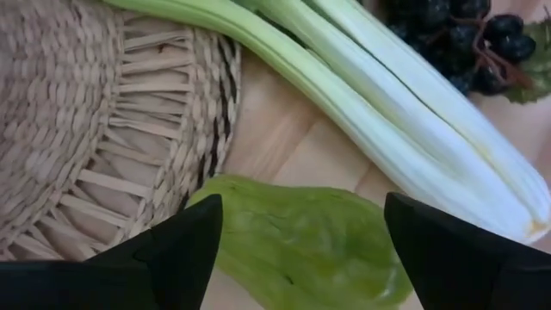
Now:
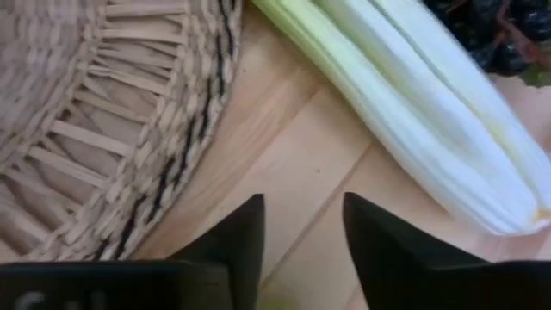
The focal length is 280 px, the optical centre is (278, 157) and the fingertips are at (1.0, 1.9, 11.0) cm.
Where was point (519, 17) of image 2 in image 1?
[495, 41]
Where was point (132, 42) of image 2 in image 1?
[145, 94]
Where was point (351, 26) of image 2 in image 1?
[343, 68]
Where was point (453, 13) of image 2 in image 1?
[433, 44]
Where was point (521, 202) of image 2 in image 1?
[515, 217]
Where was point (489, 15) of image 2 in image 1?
[466, 43]
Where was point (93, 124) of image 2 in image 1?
[114, 170]
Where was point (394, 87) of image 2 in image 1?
[387, 119]
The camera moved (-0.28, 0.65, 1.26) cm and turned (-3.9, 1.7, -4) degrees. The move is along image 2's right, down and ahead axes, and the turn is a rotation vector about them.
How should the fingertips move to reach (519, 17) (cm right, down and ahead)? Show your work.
Same point in image 1: (495, 41)
Lens distortion: small
With the camera's turn undone = (495, 41) rotated by (3.9, -1.7, 4) degrees = (496, 36)
Parallax in x = 496 - 519 = -23 px
Pixels from centre = 496 - 278 = 218 px
Depth = (focal length · move right - pixels from centre · move ahead) / parallax = (280 · (-0.28) - 218 · 1.26) / (-23) = (-78.4 - 274.68) / (-23) = -353.08 / (-23) = 15.4 cm
Right of the camera ≈ 13.5 cm
Down from the camera ≈ -7.9 cm
From the fingertips = (right, down, depth) - fingertips = (13.5, -7.9, 15.4) - (1.0, 1.9, 11.0) = (12.5, -9.8, 4.4) cm
Between the fingers? no
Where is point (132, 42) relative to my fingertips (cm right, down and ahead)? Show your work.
Same point in image 1: (145, 94)
Lens distortion: small
With the camera's turn undone = (145, 94) rotated by (3.9, -1.7, 4) degrees = (138, 63)
Parallax in y = 63 - 42 = 21 px
Pixels from centre = 63 - 157 = -94 px
Depth = (focal length · move down - pixels from centre · move ahead) / parallax = (280 · 0.65 - (-94) · 1.26) / 21 = (182 - (-118.44)) / 21 = 300.44 / 21 = 14.3 cm
Right of the camera = (x - centre x) · depth / focal length = (132 - 278) · 14.3 / 280 = -7.5 cm
Down from the camera = (y - centre y) · depth / focal length = (42 - 157) · 14.3 / 280 = -5.9 cm
From the fingertips = (right, down, depth) - fingertips = (-7.5, -5.9, 14.3) - (1.0, 1.9, 11.0) = (-8.5, -7.8, 3.3) cm
Between the fingers? no
